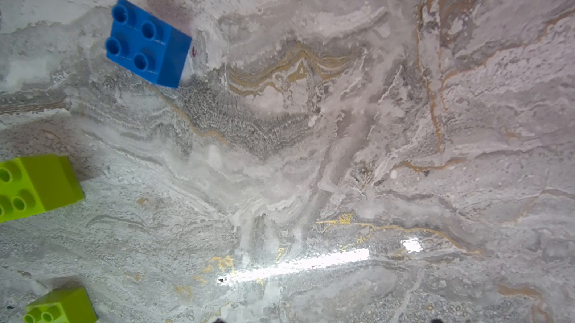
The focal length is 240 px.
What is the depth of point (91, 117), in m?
0.170
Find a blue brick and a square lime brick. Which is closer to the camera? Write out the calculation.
Blue brick: pixel (146, 45), depth ≈ 13.7 cm
Square lime brick: pixel (59, 314), depth ≈ 19.0 cm
Depths: 13.7 < 19.0
Closer to the camera: blue brick
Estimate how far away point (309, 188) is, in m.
0.172
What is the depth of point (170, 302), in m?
0.204
